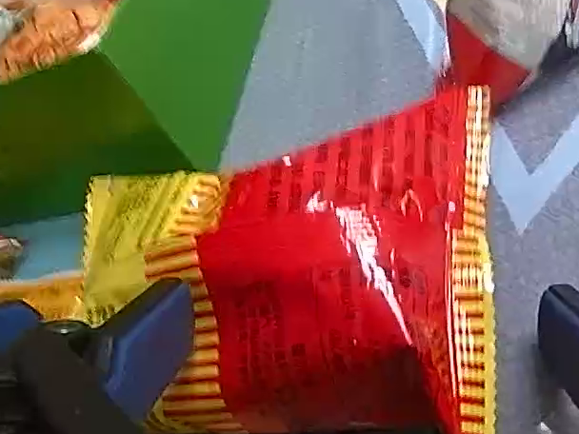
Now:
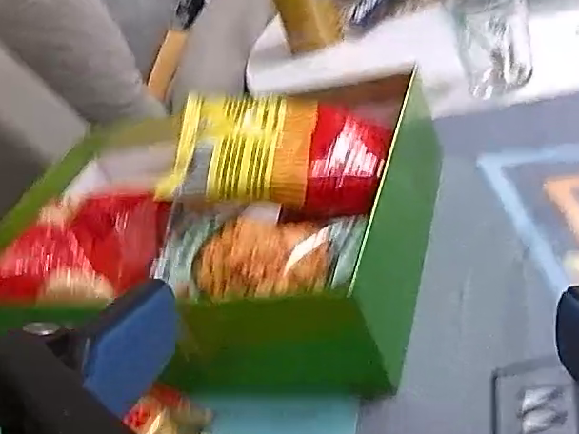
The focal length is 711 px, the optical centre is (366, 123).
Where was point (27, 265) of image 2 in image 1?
out of view
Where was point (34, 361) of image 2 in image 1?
on the gripper
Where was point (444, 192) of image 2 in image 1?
out of view
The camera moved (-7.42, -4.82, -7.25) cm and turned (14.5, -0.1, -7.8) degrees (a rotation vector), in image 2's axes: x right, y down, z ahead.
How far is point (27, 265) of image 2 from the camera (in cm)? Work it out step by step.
Same point in image 1: out of view, so can't triangulate
Depth by eye ≈ 33.9 cm
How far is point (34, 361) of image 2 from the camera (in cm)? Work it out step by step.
Same point in image 1: it moves with the camera, so can't triangulate
Depth by eye ≈ 8.1 cm
